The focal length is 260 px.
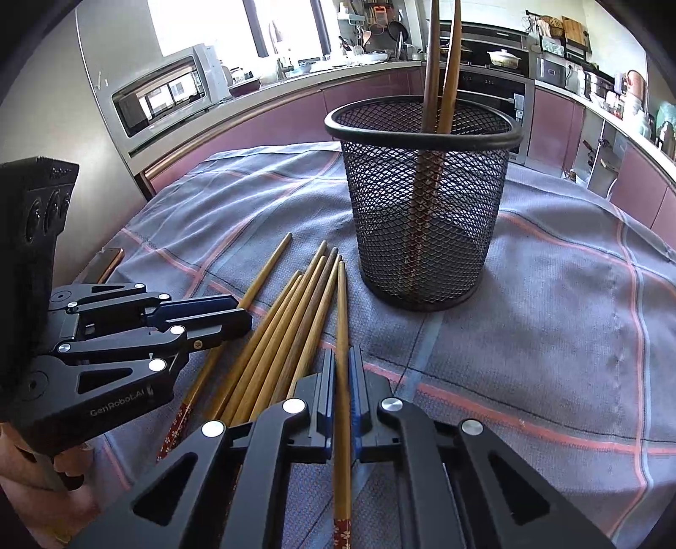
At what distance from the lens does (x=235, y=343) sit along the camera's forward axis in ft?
0.473

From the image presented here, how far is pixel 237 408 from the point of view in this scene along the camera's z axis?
0.118 metres

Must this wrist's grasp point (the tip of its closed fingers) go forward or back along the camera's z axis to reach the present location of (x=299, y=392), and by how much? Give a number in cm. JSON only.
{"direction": "back", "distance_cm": 3.9}

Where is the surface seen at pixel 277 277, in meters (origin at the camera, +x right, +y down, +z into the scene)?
(-0.042, -0.010, 0.173)

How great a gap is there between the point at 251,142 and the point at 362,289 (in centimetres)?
70.5

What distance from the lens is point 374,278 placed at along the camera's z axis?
0.145 meters

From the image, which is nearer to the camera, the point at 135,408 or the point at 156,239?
the point at 135,408

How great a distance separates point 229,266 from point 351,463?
0.527 feet

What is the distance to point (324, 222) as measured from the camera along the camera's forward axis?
199 mm

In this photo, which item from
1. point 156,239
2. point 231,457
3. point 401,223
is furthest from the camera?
point 156,239

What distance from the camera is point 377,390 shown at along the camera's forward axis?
0.089 m

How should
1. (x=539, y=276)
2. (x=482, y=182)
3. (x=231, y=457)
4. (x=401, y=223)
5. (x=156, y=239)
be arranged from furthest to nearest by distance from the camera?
(x=156, y=239), (x=539, y=276), (x=401, y=223), (x=482, y=182), (x=231, y=457)

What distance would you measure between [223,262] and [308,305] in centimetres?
9.0

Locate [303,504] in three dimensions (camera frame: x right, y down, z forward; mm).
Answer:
(-16, 94, 86)

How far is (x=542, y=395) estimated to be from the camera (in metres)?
0.091

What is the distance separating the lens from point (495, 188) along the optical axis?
87mm

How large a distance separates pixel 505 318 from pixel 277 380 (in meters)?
0.128

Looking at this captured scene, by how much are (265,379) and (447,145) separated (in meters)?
0.128

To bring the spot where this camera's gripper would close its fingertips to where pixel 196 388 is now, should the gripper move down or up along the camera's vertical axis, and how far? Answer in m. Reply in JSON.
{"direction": "down", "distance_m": 0.019}

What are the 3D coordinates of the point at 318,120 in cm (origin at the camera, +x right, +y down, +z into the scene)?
(-8.0, -65.3, 83.2)

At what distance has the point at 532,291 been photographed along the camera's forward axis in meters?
0.130

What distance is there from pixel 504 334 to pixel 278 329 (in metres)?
0.125

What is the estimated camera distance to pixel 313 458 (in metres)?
0.066

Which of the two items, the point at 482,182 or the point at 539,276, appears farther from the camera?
the point at 539,276

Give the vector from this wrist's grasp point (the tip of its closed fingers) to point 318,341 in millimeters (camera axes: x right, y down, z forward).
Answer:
(-12, -10, 8)

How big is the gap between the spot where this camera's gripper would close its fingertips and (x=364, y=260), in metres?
0.059

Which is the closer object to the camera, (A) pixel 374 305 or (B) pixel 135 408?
(B) pixel 135 408
